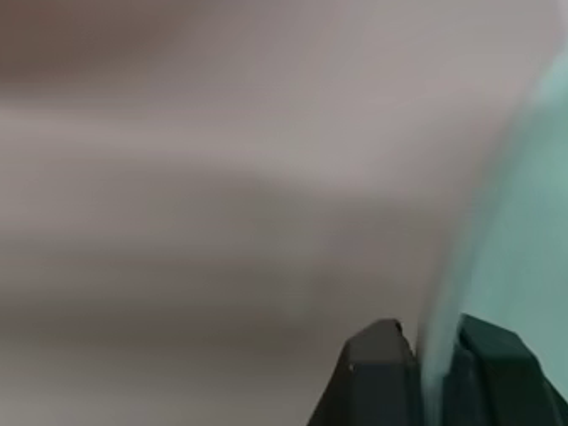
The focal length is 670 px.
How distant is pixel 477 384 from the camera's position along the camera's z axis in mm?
68

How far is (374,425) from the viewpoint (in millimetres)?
65

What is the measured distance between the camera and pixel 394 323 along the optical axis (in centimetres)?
8.1

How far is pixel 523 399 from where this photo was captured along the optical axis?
0.065 metres

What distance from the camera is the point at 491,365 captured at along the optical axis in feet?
0.228

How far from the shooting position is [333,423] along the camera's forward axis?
67 mm
